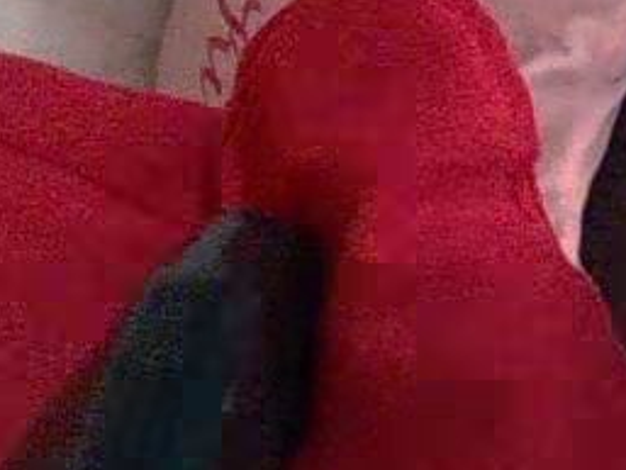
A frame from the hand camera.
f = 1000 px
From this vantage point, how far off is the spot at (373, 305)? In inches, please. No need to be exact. 4 in
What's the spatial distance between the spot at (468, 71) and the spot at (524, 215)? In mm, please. 17 mm
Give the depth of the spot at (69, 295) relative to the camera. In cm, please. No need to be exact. 11 cm
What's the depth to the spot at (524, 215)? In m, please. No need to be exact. 0.10 m
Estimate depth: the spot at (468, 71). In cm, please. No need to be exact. 10 cm
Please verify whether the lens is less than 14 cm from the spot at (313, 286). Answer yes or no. yes
